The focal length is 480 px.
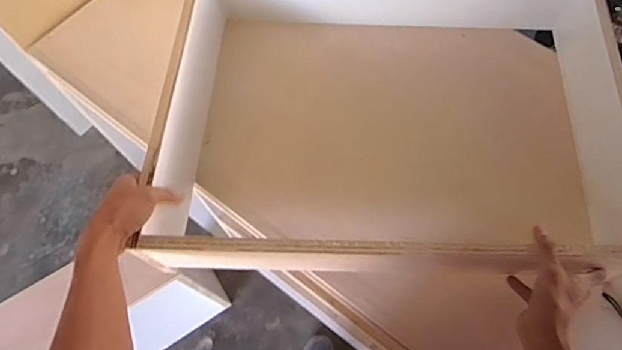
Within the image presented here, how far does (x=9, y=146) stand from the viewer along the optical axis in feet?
5.737

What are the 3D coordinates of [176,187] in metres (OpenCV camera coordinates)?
(-0.190, 0.016, 0.713)

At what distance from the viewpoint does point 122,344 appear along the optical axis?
1.665ft

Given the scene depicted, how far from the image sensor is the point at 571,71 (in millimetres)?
779

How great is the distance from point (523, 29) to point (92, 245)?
795 mm

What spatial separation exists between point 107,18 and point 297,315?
959 millimetres

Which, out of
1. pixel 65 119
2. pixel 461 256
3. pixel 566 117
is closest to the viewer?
pixel 461 256

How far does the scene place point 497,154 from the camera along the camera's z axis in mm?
823

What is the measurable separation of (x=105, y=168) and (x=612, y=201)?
1.588m

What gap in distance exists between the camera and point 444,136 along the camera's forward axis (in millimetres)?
853

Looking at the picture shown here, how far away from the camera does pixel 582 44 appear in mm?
732

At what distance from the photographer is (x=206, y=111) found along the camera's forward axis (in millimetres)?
825

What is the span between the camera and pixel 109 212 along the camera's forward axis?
0.586m

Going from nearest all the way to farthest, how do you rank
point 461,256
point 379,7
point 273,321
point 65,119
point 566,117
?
point 461,256, point 566,117, point 379,7, point 273,321, point 65,119

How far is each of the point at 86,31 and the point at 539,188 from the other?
2.885 ft

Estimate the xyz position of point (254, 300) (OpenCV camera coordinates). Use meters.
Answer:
(-0.167, 0.379, 1.504)

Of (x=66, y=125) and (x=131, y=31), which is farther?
(x=66, y=125)

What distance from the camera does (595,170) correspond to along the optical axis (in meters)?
0.687

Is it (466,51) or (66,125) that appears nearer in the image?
(466,51)

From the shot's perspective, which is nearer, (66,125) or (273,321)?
(273,321)

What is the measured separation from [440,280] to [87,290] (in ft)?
1.458

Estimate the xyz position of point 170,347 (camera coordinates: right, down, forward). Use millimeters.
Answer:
(-399, 496, 1462)

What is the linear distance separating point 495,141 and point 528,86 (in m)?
0.120
